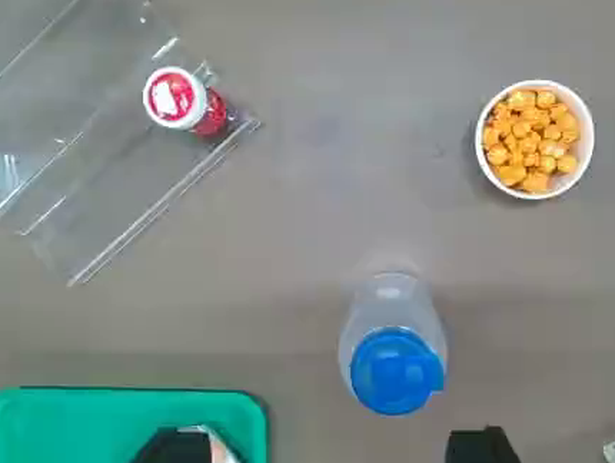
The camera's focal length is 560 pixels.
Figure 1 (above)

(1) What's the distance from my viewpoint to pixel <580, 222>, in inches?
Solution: About 23.4 in.
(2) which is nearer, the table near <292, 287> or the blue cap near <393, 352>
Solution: It looks like the blue cap is nearer.
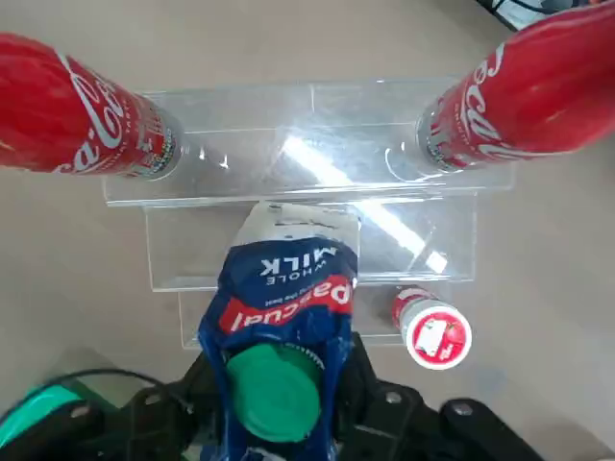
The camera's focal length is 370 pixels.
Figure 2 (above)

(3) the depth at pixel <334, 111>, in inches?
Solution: About 9.9 in from the camera.
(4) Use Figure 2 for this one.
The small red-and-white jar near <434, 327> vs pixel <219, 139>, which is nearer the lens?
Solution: Pixel <219, 139> sits closer.
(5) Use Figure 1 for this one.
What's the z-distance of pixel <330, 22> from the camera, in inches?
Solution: Somewhere near 24.3 in.
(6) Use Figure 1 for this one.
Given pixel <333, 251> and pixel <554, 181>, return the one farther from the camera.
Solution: Pixel <333, 251> is more distant.
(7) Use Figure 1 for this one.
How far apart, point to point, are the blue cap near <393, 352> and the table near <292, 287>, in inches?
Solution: Looks like 10.7 in.
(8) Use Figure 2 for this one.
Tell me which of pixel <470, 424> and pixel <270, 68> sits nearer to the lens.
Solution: Pixel <470, 424> is the nearer one.
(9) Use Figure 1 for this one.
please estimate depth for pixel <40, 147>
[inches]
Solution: Approximately 26.6 in.
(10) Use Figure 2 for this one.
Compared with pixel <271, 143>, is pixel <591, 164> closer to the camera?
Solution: No
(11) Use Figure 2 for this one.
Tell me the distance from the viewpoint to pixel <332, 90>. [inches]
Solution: I'd say 9.8 in.
